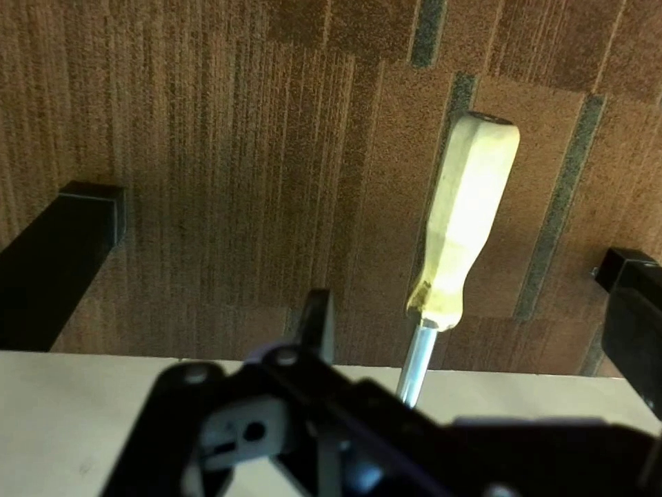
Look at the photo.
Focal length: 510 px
- In terms of distance from the camera, by what margin does point x=222, y=326 exceed point x=440, y=305 (millimetres)? Digits only.
= 955
- am i right that point x=26, y=136 is further from camera than point x=347, y=283
= no
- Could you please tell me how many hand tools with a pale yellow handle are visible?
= There is one hand tool with a pale yellow handle.
- In this image, is the point @ x=31, y=276 over 1700 mm away from the camera?
= no
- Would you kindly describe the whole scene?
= A tool that looks like a screwdriver, with a pale yellow handle and a shiny metal shaft, lies on a brown patterned surface with stripes and grey-green bars. A plain pale surface runs along the bottom, partly hidden by blurry black mechanical parts in the foreground. Dark, blocky pieces also reach in from the left and right edges.
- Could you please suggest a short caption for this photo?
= Screwdriver on striped brown carpet
